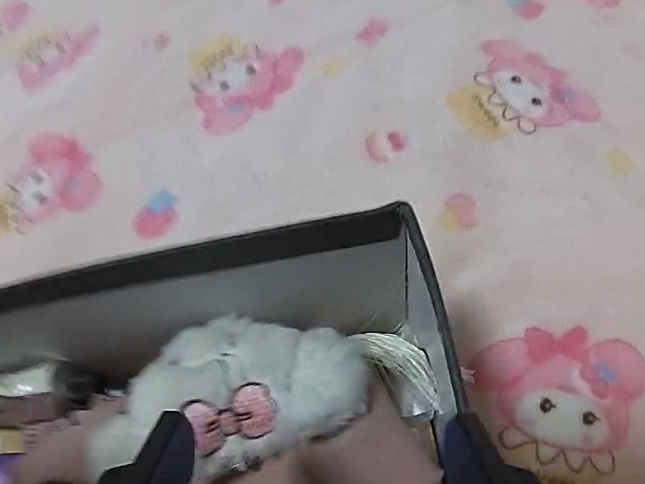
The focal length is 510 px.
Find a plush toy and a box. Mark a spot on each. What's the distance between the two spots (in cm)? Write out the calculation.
Plush toy: at (257, 388), depth ≈ 17.2 cm
Box: at (349, 272), depth ≈ 18.5 cm
Difference across the image ≈ 5.1 cm
Depth difference = 18.5 − 17.2 = 1.3 cm
Distance = √(difference across the image² + depth difference²) = √(5.1² + 1.3²) = 5.3 cm
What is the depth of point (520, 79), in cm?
28.9
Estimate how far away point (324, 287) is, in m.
0.192
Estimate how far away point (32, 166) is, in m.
0.323
